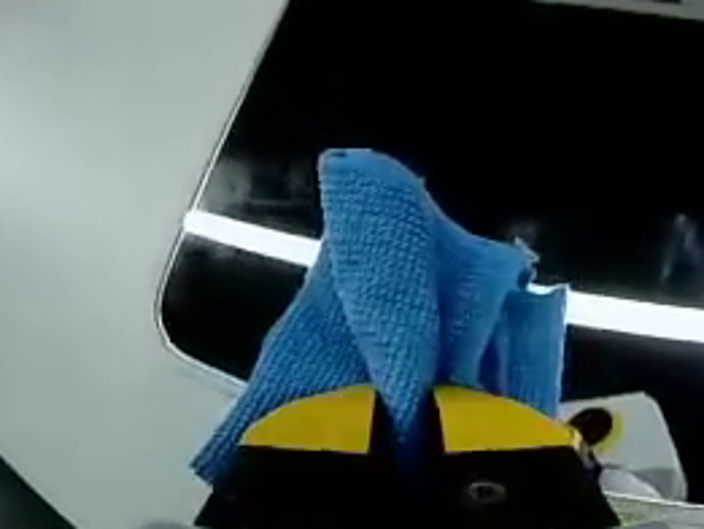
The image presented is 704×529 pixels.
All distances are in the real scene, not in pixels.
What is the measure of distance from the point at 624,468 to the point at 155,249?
163 mm

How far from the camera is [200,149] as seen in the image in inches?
7.96

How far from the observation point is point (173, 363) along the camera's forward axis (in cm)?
17.8

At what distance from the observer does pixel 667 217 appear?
12.9cm

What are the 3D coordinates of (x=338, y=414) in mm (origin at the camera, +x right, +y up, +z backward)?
(-2, -27, -100)

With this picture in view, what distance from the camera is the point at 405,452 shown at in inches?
4.02

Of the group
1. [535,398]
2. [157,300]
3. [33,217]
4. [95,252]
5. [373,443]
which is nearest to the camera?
[373,443]

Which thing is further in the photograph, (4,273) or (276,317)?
(4,273)

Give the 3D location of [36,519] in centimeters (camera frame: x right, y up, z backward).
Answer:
(-12.0, -10.6, -18.1)

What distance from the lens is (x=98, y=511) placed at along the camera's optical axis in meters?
0.172

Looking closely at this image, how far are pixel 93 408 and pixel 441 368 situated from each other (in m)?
0.135

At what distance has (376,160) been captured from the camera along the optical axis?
4.86 inches

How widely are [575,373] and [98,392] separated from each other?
155 millimetres

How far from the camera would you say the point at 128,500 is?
169mm

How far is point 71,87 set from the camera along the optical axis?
25.2 cm

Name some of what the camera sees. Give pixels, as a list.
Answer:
- mirror [613,187]

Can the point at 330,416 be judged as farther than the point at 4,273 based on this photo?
No

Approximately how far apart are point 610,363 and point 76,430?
0.175m
